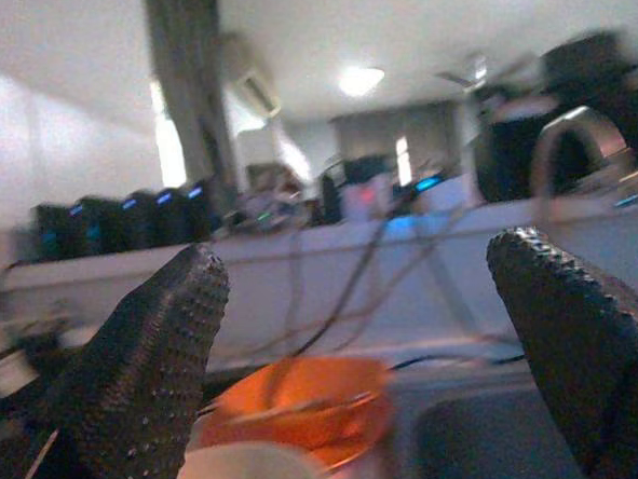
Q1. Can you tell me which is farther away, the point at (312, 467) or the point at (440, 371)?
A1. point at (440, 371)

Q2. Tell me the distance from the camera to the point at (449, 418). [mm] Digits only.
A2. 525

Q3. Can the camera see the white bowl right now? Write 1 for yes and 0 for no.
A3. 1

